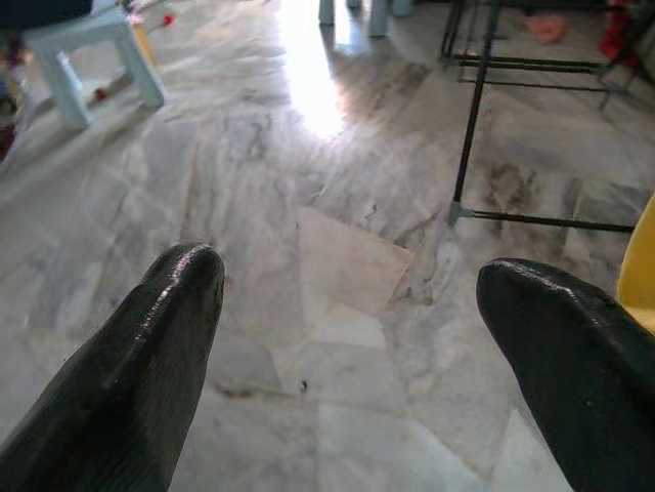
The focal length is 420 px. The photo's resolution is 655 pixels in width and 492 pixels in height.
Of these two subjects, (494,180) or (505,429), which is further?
(494,180)

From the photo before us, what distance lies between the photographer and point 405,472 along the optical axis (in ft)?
2.313

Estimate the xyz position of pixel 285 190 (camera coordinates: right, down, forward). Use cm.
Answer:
(-12.1, -14.8, 112.7)

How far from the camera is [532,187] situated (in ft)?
3.705

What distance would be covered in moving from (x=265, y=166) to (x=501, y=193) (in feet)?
2.151

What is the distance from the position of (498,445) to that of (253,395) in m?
0.451

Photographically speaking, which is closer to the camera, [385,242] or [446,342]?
[446,342]

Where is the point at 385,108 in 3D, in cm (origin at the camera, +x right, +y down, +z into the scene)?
(18.3, -45.2, 137.4)

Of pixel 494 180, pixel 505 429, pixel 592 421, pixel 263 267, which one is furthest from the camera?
pixel 494 180

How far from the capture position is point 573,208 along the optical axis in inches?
42.16

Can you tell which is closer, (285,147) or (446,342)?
(446,342)

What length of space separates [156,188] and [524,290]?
117.9cm

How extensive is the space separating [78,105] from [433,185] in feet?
3.628

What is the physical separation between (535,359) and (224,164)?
1.190 meters

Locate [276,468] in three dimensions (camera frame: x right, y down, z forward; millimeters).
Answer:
(-91, 386, 716)

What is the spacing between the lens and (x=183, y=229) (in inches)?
40.81

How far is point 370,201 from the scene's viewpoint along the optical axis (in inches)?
43.25

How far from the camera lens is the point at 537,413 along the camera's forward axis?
0.262ft

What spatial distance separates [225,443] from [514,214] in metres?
0.819

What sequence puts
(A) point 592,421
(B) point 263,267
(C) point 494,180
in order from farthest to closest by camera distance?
(C) point 494,180 > (B) point 263,267 > (A) point 592,421

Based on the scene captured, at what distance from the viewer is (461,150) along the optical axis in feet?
4.047

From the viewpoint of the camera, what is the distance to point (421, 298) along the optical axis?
91.0 cm

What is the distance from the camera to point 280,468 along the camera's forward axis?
716 millimetres
